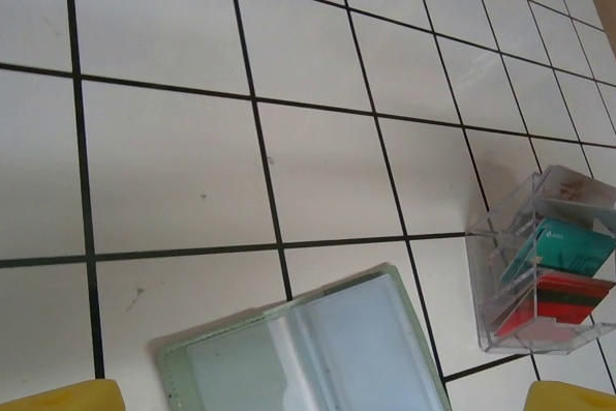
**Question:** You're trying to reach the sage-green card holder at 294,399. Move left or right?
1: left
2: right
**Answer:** 1

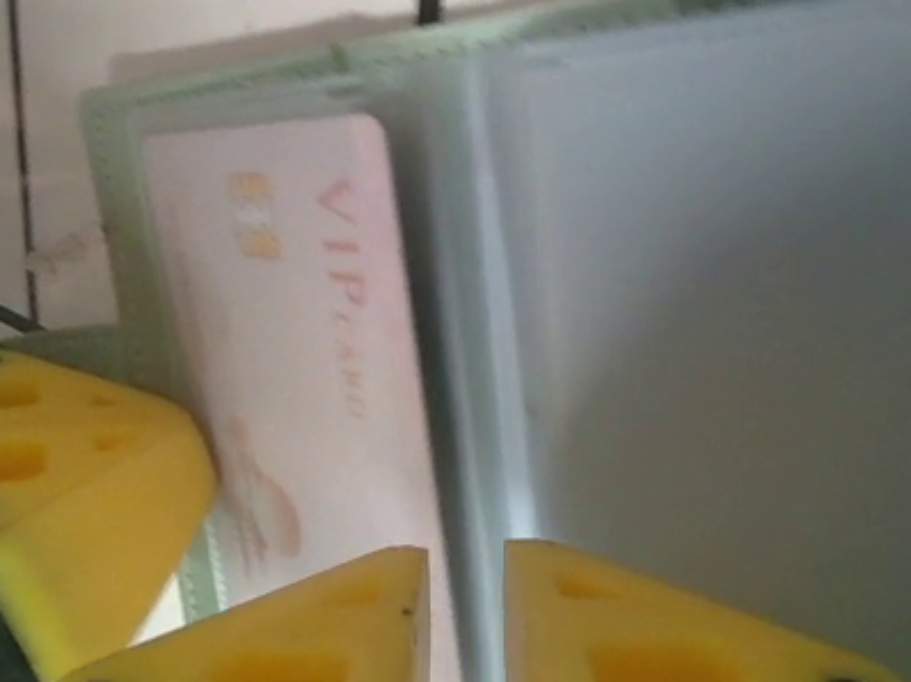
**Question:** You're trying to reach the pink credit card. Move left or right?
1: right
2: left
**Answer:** 2

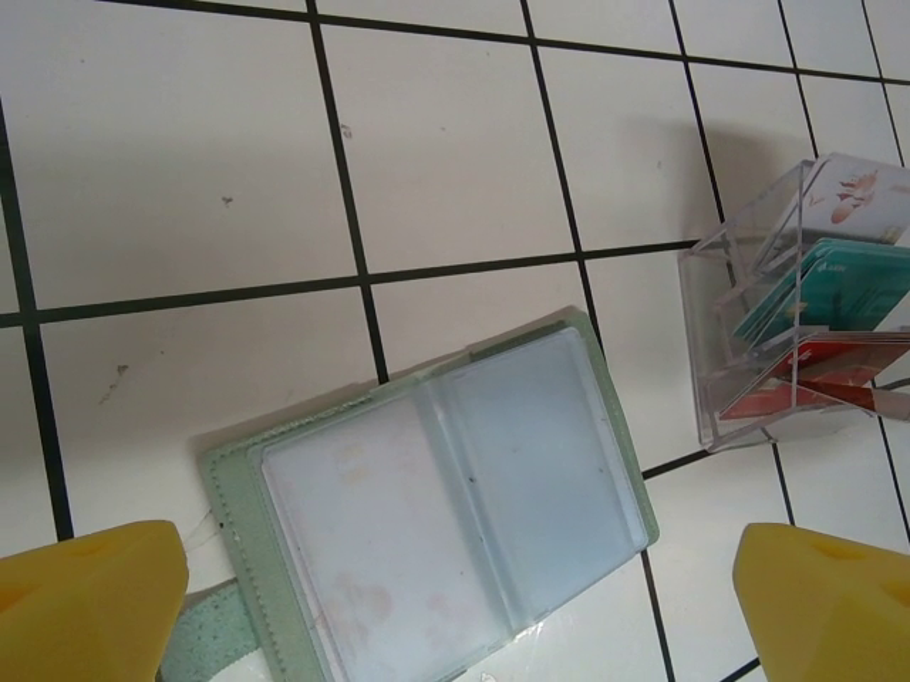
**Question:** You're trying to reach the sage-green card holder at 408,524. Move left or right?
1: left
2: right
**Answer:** 1

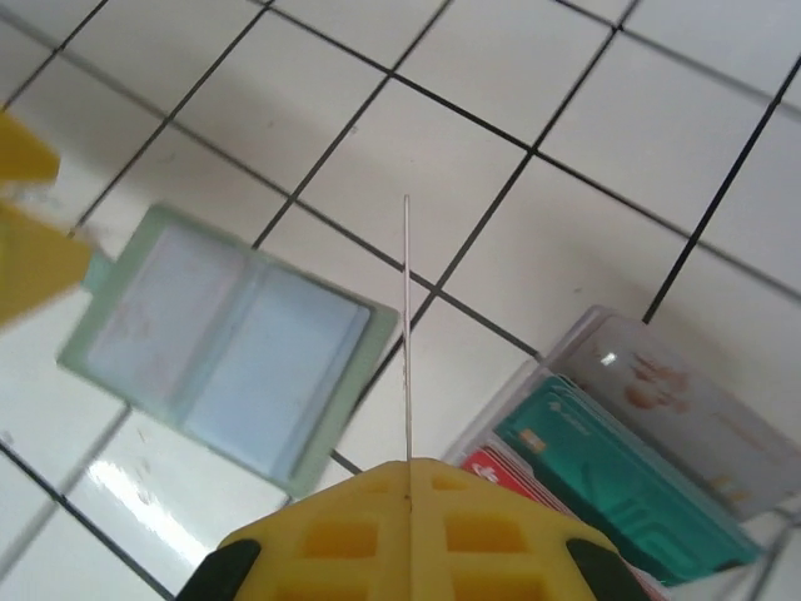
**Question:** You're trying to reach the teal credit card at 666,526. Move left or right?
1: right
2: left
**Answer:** 1

